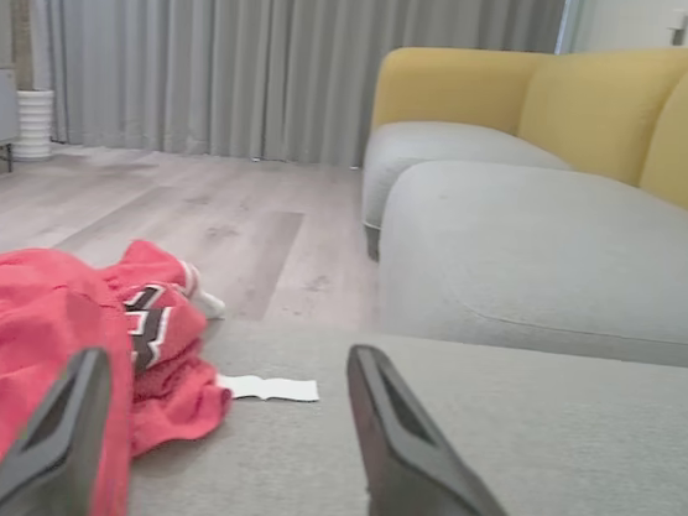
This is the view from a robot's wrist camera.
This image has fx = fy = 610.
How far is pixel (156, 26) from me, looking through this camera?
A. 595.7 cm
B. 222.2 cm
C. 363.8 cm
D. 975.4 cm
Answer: C
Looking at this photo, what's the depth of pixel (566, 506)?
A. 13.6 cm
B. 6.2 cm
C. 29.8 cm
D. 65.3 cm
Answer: C
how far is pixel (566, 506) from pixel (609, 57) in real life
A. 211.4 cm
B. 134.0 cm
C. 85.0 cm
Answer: A
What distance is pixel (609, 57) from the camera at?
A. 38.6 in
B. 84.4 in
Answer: B
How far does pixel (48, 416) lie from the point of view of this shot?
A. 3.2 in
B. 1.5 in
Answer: A
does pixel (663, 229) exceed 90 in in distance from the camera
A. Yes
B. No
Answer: B
